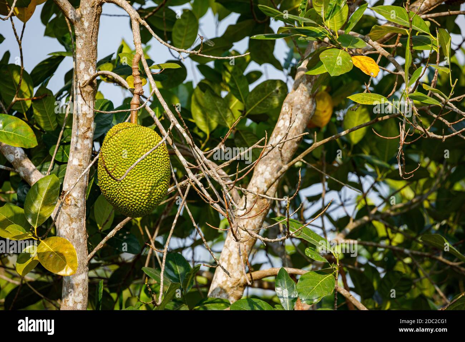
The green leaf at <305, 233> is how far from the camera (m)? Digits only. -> 1.99
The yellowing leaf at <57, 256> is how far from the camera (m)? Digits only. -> 1.76
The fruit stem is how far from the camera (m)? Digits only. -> 1.75
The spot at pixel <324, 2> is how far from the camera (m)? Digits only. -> 1.94
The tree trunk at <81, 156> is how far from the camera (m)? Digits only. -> 1.86
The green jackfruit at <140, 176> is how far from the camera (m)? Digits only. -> 1.72
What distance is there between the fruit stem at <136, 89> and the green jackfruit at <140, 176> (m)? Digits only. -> 0.24
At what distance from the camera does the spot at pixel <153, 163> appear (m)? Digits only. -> 1.74
